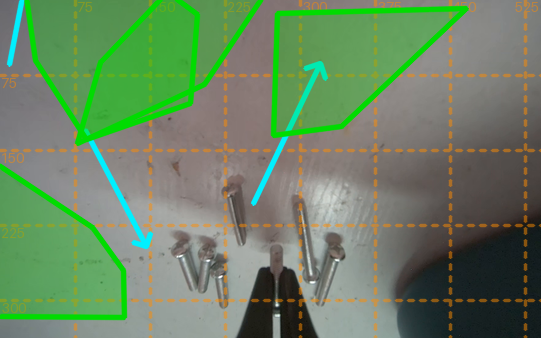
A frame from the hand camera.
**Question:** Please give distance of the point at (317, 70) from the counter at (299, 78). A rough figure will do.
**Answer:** 7 mm

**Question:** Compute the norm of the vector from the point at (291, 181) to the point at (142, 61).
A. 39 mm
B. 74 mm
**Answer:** B

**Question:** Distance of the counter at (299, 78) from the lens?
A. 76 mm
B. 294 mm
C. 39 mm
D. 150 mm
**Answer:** A

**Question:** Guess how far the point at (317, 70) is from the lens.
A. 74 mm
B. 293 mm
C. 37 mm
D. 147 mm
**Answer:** A

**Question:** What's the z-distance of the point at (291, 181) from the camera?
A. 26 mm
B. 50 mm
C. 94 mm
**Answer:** C

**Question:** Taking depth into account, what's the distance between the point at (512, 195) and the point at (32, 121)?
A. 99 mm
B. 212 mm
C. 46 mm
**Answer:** B

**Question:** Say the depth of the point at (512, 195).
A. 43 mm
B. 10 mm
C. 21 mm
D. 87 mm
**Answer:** D

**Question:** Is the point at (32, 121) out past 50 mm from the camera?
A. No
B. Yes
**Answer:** B

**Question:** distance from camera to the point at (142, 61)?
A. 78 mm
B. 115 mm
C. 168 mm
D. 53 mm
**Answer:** A

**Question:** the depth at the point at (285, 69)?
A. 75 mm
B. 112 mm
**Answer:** A

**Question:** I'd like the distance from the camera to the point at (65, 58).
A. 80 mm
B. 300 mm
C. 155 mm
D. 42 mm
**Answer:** A

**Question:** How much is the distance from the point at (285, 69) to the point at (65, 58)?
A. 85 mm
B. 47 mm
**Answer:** A

